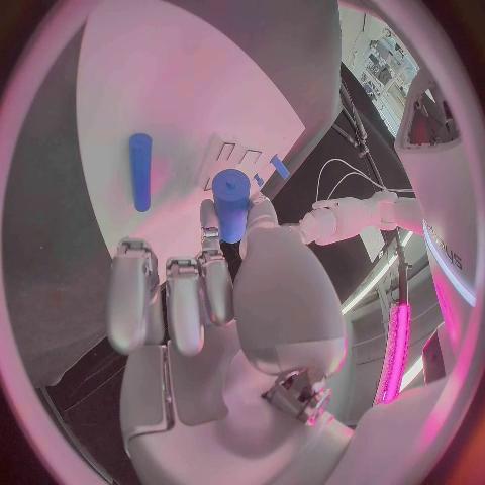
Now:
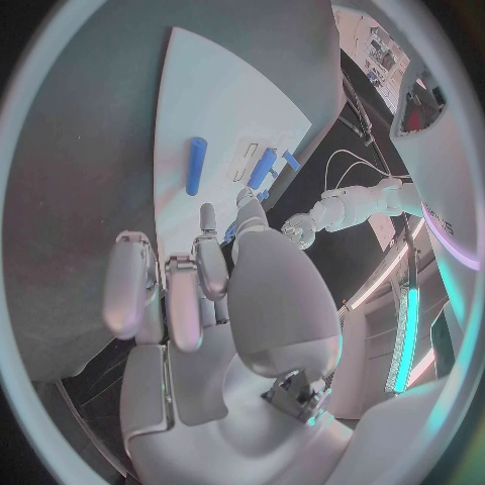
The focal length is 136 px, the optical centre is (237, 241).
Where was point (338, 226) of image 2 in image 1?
[330, 239]
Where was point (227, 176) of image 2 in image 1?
[197, 183]
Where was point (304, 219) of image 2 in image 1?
[293, 230]
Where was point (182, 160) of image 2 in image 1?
[124, 166]
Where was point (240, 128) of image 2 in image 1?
[209, 122]
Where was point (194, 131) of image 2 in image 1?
[135, 127]
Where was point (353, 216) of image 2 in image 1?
[345, 229]
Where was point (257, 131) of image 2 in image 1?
[234, 128]
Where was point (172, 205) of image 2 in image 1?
[123, 222]
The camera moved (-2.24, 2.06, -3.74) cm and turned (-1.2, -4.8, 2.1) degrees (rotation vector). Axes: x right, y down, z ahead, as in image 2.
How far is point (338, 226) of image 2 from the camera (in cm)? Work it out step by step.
Match in image 1: (330, 239)
Lens distortion: too large to triangulate
Depth ≈ 36.6 cm
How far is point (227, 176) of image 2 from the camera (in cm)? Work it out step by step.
Match in image 1: (197, 183)
Lens distortion: too large to triangulate
Depth ≈ 18.9 cm
